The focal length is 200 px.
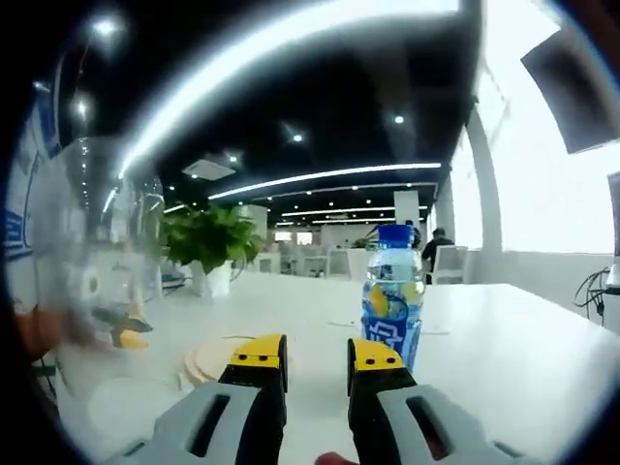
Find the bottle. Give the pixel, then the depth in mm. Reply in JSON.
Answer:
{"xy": [392, 312], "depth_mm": 181}

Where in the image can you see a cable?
(595, 277)

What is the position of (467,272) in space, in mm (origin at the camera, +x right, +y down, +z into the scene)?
(1926, 447, 2119)

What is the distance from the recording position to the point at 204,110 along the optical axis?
2.12 meters

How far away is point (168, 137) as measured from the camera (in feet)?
8.00

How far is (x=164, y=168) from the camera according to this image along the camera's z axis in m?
3.28

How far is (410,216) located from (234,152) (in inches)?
163.30

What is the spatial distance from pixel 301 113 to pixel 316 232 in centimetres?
302.5

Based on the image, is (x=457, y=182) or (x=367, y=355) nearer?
(x=367, y=355)

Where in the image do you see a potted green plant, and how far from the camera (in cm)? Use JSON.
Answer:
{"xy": [207, 247], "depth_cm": 55.3}

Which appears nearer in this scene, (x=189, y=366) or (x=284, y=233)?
(x=189, y=366)

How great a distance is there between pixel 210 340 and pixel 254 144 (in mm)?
3448

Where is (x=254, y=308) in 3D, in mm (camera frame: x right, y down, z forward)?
(-188, 206, 555)

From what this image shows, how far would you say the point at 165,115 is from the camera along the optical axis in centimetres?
195.1

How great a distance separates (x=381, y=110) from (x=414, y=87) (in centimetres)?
61.9

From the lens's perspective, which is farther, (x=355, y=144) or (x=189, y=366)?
(x=355, y=144)

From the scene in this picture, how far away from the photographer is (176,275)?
26.99 inches

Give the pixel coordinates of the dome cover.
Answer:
[97,281]

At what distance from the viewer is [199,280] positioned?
60.4 centimetres

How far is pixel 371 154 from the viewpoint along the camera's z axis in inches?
134.29

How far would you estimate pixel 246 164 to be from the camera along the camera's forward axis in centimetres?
366.5
